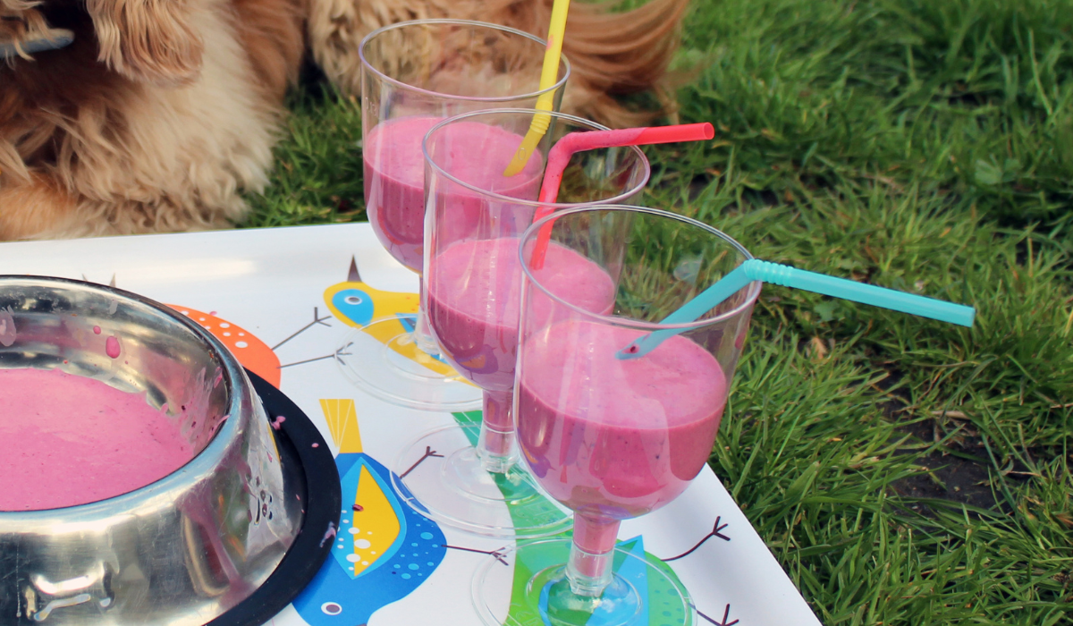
From the image, the width of the turquoise straw at <806, 284> is estimated at 0.2 inches.
The real-world width of the clear plastic wine glass at <492, 306> is close to 2.5 inches.
The longest visible dimension of the glass foot at <473, 490> is 2.5 inches.
Comparing the turquoise straw at <806, 284> and the clear plastic wine glass at <492, 306>, the more distant object is the clear plastic wine glass.
The estimated distance from the pink straw at <592, 144> to the glass foot at <473, 490> is 5.1 inches.
The actual length of the clear plastic wine glass at <492, 306> is close to 5.7 inches.
